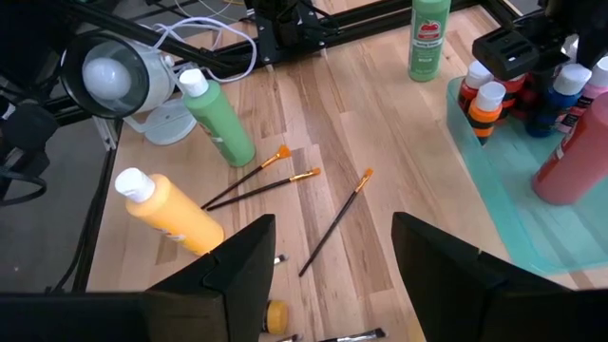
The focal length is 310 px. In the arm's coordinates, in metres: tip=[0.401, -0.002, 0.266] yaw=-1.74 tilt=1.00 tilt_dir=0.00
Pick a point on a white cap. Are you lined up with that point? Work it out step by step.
White cap: pixel (134, 184)
Where the gripper would land if lowered vertically: (383, 334)
Error right in the picture ~ -0.209 m
Error up in the picture ~ 0.109 m
Picture right, in the arm's axes = (cos(yaw), sin(yaw)) = (cos(-1.74), sin(-1.74)) = (-0.168, -0.986)
Picture up, in the arm's axes = (-sin(yaw), cos(yaw)) = (0.986, -0.168)
Move = error right * picture right + error up * picture up = -0.209 * (-0.168, -0.986) + 0.109 * (0.986, -0.168) = (0.143, 0.188) m
New position = tip + move = (0.401, -0.002) + (0.143, 0.188) = (0.544, 0.186) m
Distance to move = sqrt(0.143**2 + 0.188**2) = 0.236 m
Lined up (within 0.02 m)? 0.236 >= 0.02, so no
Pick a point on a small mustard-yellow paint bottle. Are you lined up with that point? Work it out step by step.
Small mustard-yellow paint bottle: pixel (159, 204)
Where the gripper would land if lowered vertically: (383, 334)
Error right in the picture ~ -0.199 m
Error up in the picture ~ 0.102 m
Picture right, in the arm's axes = (cos(yaw), sin(yaw)) = (cos(-1.74), sin(-1.74)) = (-0.168, -0.986)
Picture up, in the arm's axes = (-sin(yaw), cos(yaw)) = (0.986, -0.168)
Move = error right * picture right + error up * picture up = -0.199 * (-0.168, -0.986) + 0.102 * (0.986, -0.168) = (0.134, 0.179) m
New position = tip + move = (0.401, -0.002) + (0.134, 0.179) = (0.535, 0.177) m
Distance to move = sqrt(0.134**2 + 0.179**2) = 0.224 m
Lined up (within 0.02 m)? 0.224 >= 0.02, so no
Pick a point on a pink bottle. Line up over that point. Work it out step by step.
Pink bottle: pixel (573, 170)
Where the gripper would land if lowered vertically: (383, 334)
Error right in the picture ~ 0.209 m
Error up in the picture ~ 0.133 m
Picture right, in the arm's axes = (cos(yaw), sin(yaw)) = (cos(-1.74), sin(-1.74)) = (-0.168, -0.986)
Picture up, in the arm's axes = (-sin(yaw), cos(yaw)) = (0.986, -0.168)
Move = error right * picture right + error up * picture up = 0.209 * (-0.168, -0.986) + 0.133 * (0.986, -0.168) = (0.096, -0.228) m
New position = tip + move = (0.401, -0.002) + (0.096, -0.228) = (0.497, -0.230) m
Distance to move = sqrt(0.096**2 + (-0.228)**2) = 0.247 m
Lined up before the move (within 0.02 m)? 0.247 >= 0.02, so no
